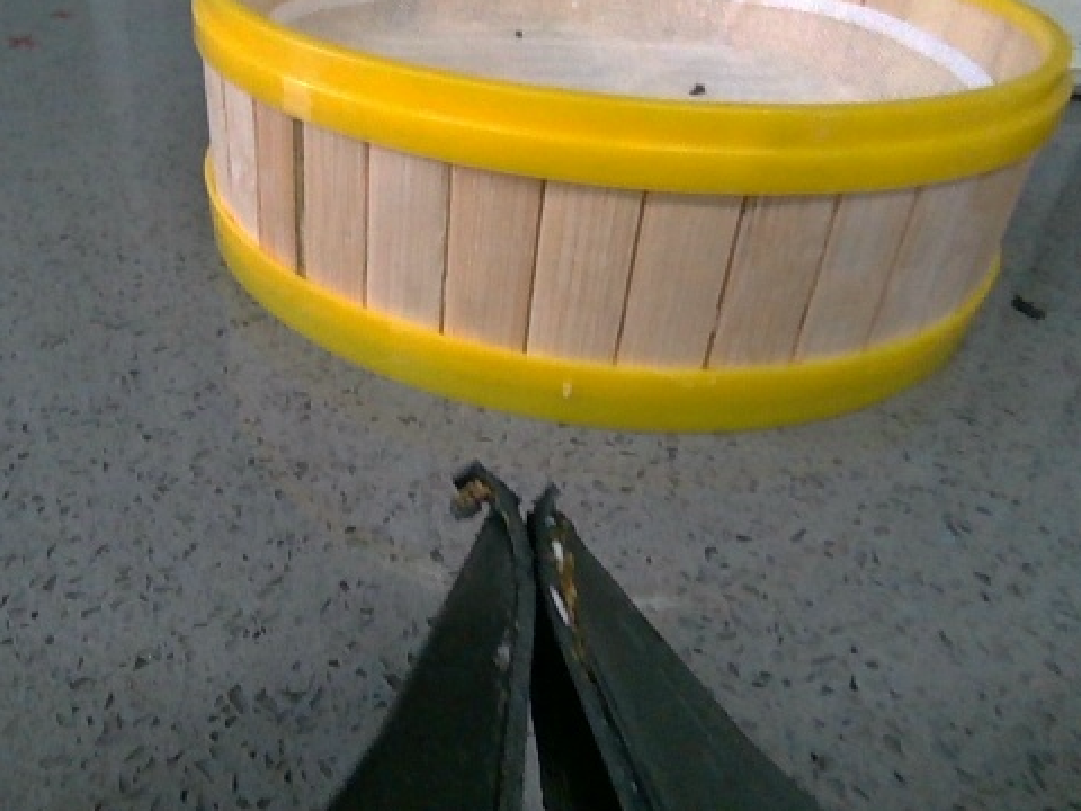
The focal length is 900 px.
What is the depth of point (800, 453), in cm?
17.9
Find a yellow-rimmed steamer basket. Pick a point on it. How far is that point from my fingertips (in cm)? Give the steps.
Where the fingertips would meet: pixel (505, 540), depth ≈ 10.2 cm
Yellow-rimmed steamer basket: pixel (676, 253), depth ≈ 16.1 cm
Ahead = object depth - fingertip depth = 16.1 - 10.2 = 5.9 cm
Right of the fingertips ≈ 3.6 cm
Down from the fingertips ≈ -3.9 cm
Total distance = √(ahead² + right² + down²) = √(5.9² + 3.6² + (-3.9)²) = 7.9 cm
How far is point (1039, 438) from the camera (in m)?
0.187
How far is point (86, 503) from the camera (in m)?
0.159
